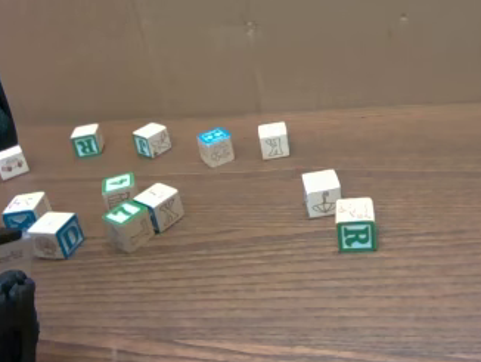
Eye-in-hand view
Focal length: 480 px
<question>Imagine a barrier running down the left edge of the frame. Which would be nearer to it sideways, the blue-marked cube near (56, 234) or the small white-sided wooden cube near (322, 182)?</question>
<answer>the blue-marked cube</answer>
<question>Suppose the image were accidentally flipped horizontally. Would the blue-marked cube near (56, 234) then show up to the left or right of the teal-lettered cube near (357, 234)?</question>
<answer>right</answer>
